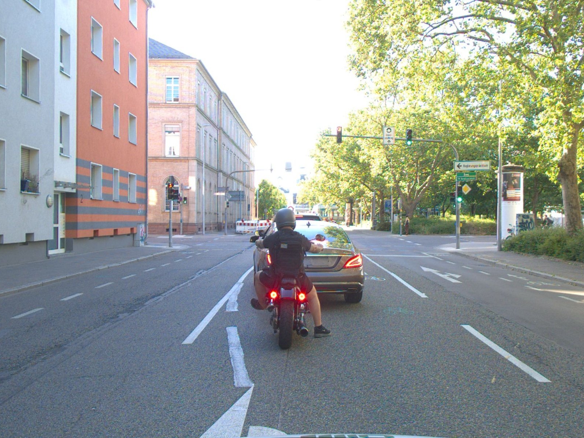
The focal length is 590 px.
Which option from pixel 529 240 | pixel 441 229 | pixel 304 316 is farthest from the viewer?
pixel 441 229

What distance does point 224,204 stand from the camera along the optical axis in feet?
209

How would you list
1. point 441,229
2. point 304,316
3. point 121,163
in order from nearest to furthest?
point 304,316
point 121,163
point 441,229

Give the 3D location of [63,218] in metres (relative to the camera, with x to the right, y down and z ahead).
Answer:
(-8.35, -0.02, 21.95)

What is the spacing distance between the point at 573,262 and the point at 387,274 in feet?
23.8

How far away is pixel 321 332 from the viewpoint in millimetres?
7546

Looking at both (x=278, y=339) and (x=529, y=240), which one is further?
(x=529, y=240)

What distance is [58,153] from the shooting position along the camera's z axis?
20532 mm

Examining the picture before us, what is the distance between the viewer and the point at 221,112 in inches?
2399

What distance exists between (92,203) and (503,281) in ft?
52.9

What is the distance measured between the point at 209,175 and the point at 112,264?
1434 inches

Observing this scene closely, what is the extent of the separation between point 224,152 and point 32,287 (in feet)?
167

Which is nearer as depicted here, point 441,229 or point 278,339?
point 278,339

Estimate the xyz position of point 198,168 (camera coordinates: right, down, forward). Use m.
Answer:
(-7.82, -4.03, 49.63)

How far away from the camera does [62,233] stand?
2195 cm

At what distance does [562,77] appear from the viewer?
17.8 m

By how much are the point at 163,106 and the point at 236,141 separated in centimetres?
2668

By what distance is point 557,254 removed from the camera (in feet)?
67.5

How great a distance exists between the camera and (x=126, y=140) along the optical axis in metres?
28.1

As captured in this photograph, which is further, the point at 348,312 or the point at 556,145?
the point at 556,145

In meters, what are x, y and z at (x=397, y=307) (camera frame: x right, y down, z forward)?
(1.81, 1.45, 10.03)

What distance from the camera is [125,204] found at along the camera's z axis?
28.0 m

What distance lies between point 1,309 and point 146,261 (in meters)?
11.2
